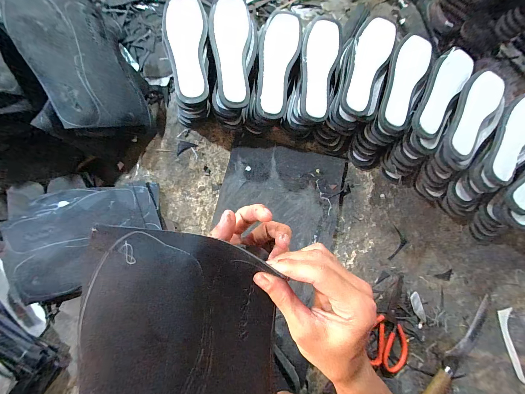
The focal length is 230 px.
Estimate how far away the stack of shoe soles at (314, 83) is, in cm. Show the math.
Edges: (331, 19), (300, 136)
Physical size ≈ 29.4 cm
Apparent size = √((331 - 300)² + (136 - 19)²) = 121 px
Depth = focal length · physical size / apparent size = 230 · 29.4 / 121 = 55.9 cm
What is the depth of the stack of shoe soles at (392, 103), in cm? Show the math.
Edges: (424, 37), (361, 169)
Physical size ≈ 35.3 cm
Apparent size = √((424 - 361)² + (169 - 37)²) = 146 px
Depth = focal length · physical size / apparent size = 230 · 35.3 / 146 = 55.6 cm
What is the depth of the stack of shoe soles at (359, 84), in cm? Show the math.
Edges: (383, 17), (333, 152)
Physical size ≈ 34.0 cm
Apparent size = √((383 - 333)² + (152 - 17)²) = 144 px
Depth = focal length · physical size / apparent size = 230 · 34.0 / 144 = 54.3 cm
